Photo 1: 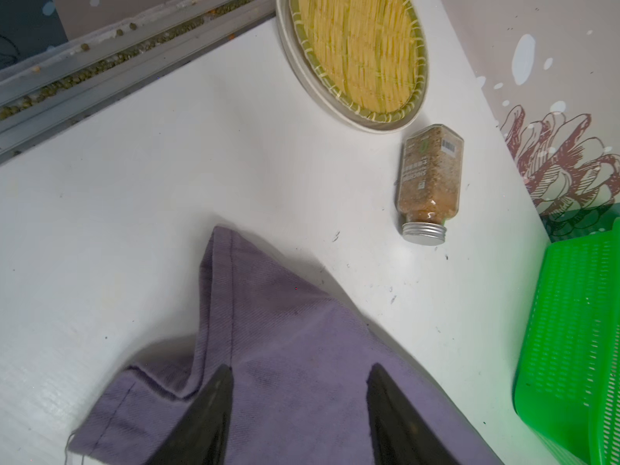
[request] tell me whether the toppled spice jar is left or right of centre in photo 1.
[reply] right
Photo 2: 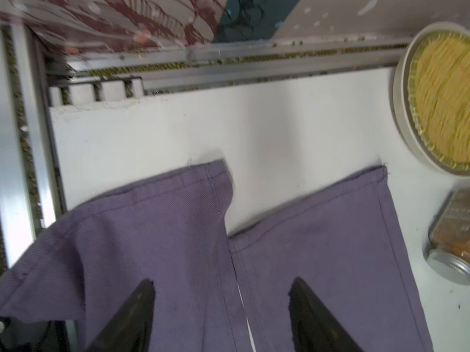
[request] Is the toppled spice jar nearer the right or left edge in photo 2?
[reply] right
